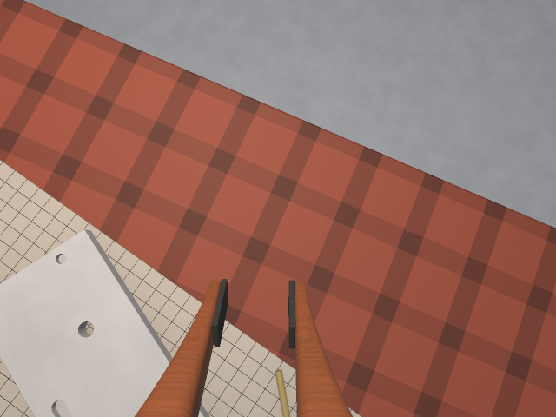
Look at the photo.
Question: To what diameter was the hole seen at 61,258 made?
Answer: 8 millimetres

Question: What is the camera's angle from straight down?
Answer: 9°

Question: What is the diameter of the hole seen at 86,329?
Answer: 11 millimetres

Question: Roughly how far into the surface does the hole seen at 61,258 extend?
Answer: 4 millimetres

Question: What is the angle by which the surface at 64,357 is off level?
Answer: 0°

